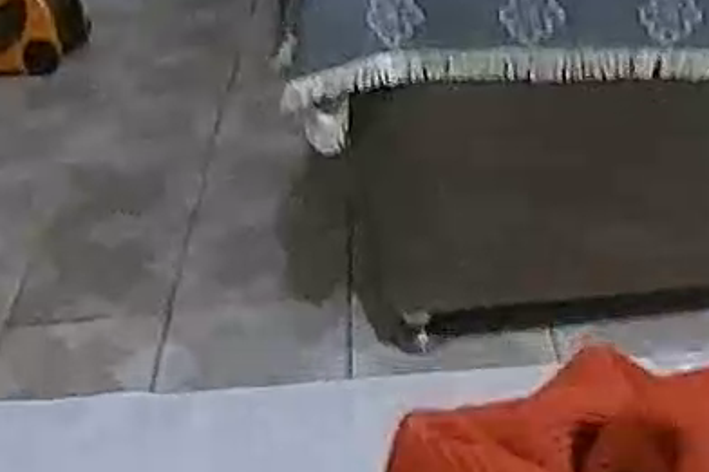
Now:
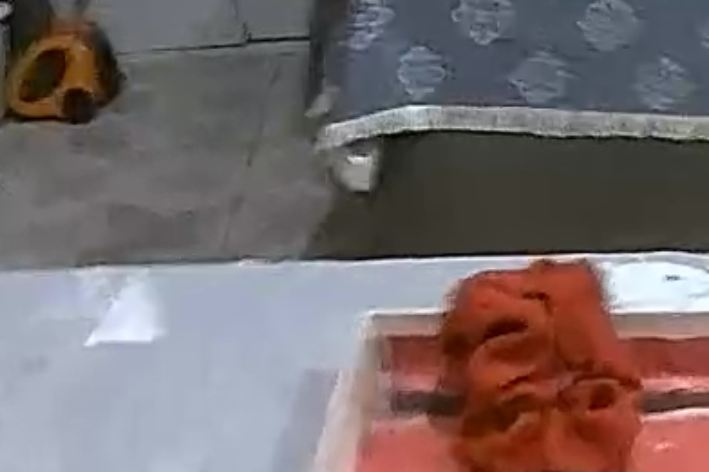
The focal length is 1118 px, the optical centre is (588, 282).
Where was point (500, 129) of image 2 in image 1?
[487, 75]
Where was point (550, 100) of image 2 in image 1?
[544, 39]
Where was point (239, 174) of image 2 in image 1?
[211, 123]
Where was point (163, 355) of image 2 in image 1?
out of view
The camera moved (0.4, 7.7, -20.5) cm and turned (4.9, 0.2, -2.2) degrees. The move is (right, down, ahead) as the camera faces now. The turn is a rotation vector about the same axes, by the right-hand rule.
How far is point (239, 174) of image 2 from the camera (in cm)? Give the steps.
Same point in image 1: (211, 123)
Lens distortion: too large to triangulate
Depth ~ 262.9 cm
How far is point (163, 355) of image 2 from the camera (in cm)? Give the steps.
Same point in image 1: out of view, so can't triangulate
Depth ~ 48.7 cm
